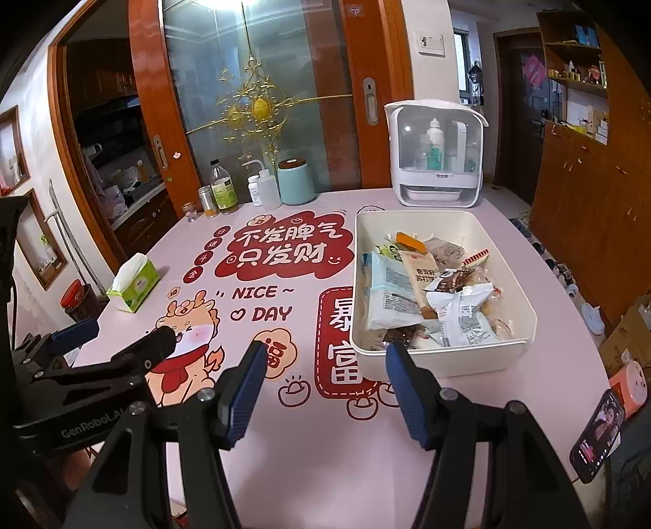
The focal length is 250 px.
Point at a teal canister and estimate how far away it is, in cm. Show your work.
Pixel: (296, 181)
Edges: (278, 185), (312, 177)
Apparent size = √((312 − 278)² + (185 − 177)²) = 35 px
Real size ≈ 10.6 cm
Distance from the camera = focal length × real size / apparent size = 250 × 10.6 / 35 = 75.7 cm
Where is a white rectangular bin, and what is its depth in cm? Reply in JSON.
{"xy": [440, 358], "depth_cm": 24.5}
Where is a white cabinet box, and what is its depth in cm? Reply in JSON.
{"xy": [435, 155], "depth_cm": 56.8}
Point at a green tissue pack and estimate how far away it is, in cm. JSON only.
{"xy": [134, 281], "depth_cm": 47.5}
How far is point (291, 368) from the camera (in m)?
0.341
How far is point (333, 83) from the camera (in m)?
0.604
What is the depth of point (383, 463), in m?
0.223
